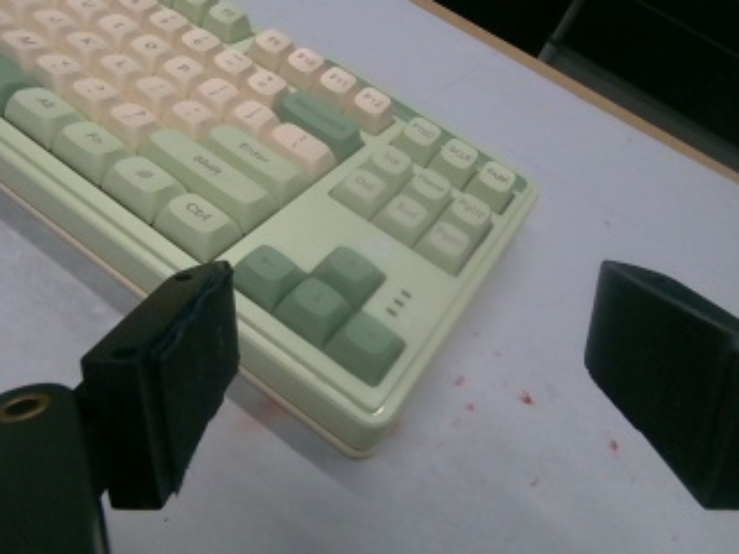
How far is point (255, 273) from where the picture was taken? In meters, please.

0.153m.

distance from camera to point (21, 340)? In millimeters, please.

146mm.

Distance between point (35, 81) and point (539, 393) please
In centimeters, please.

22.1cm.

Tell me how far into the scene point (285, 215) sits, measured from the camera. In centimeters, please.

17.9cm.

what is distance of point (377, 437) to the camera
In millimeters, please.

147mm.

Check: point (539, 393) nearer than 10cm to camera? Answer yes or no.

No.

